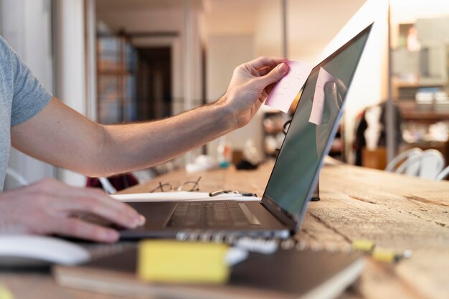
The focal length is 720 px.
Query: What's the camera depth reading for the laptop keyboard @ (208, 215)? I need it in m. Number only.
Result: 0.841
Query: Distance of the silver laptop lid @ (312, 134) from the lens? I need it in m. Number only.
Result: 0.882
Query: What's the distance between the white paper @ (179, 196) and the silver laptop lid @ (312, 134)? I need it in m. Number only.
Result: 0.268
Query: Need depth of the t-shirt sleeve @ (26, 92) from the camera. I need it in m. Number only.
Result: 1.215
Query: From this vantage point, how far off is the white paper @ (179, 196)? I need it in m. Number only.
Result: 1.066
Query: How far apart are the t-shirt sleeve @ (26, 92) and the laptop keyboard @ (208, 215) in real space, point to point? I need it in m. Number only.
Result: 0.518
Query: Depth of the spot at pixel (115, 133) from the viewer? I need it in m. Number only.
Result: 1.228
